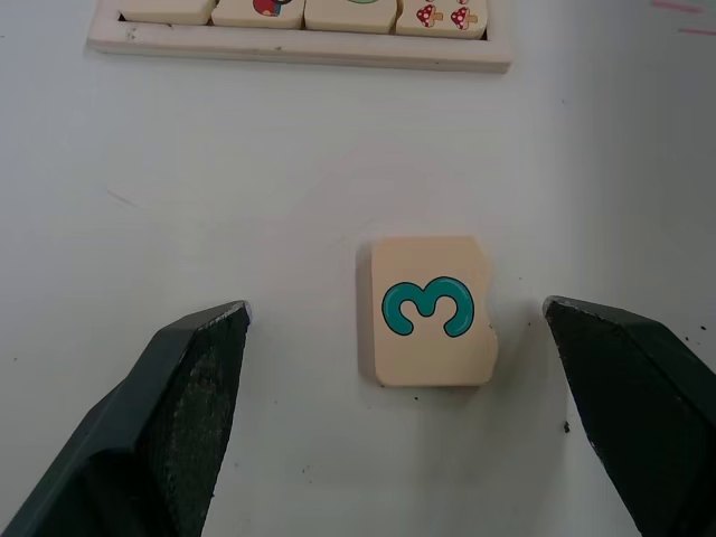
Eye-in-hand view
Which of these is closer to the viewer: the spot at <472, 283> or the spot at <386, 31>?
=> spot at <472, 283>
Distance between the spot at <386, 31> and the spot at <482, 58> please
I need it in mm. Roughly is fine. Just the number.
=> 30
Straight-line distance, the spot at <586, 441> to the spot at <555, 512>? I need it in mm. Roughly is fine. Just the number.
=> 16
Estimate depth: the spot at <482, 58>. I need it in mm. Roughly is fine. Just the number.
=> 129
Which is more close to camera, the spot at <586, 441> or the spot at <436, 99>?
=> spot at <586, 441>
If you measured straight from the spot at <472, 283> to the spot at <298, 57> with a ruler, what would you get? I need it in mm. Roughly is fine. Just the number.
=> 82
